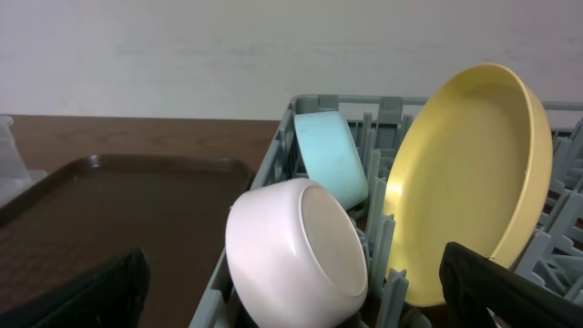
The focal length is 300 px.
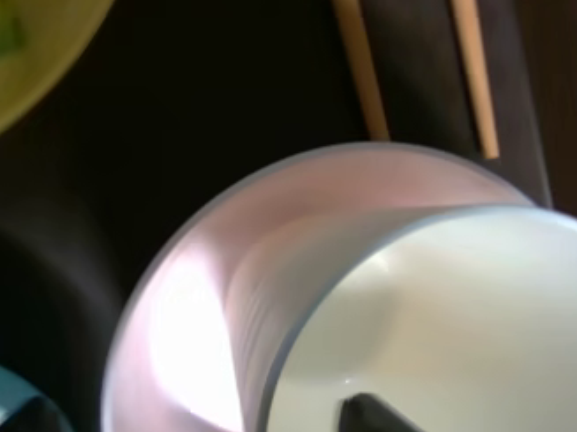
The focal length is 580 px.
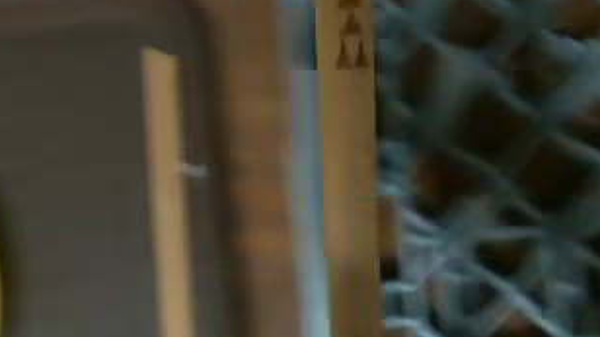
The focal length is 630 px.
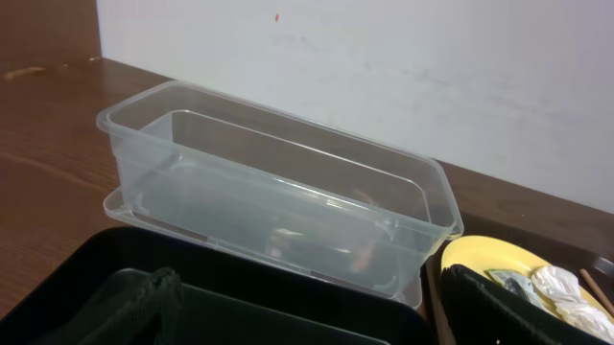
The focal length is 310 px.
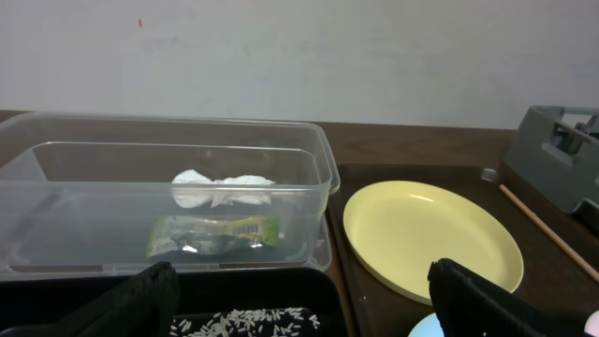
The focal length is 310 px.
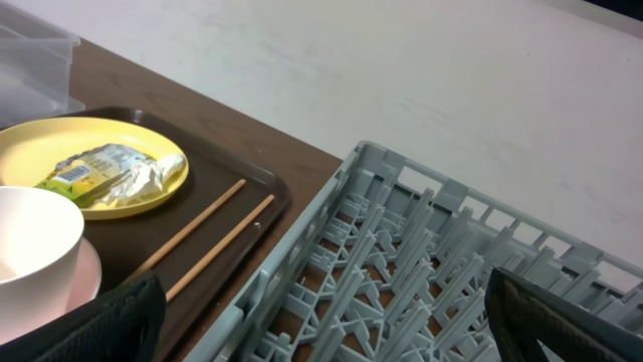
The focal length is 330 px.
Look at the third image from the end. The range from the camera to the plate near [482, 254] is 14.7 inches.
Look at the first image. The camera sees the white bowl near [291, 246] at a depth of 6.7 inches.
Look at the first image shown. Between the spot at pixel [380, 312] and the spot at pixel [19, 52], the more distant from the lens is the spot at pixel [19, 52].
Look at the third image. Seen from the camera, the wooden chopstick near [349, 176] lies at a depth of 3.3 inches.
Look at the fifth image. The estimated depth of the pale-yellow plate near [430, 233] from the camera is 13.8 inches.
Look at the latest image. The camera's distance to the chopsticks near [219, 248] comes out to 12.7 inches.
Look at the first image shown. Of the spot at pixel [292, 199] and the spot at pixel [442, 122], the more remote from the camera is the spot at pixel [442, 122].
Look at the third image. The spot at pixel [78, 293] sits 11.8 inches from the camera.
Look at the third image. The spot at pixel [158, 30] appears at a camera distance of 12.9 inches.
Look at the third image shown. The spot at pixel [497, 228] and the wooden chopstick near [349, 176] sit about 8.6 inches from each other.
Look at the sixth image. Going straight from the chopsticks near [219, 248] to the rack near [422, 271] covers 7.7 inches.
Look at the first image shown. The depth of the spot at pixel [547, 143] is 5.9 inches.
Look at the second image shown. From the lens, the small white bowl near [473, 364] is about 6.4 inches away.
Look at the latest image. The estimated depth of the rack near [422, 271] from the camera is 11.7 inches.
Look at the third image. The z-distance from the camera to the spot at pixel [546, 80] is 11.8 inches.
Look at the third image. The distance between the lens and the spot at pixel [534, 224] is 11.1 inches.
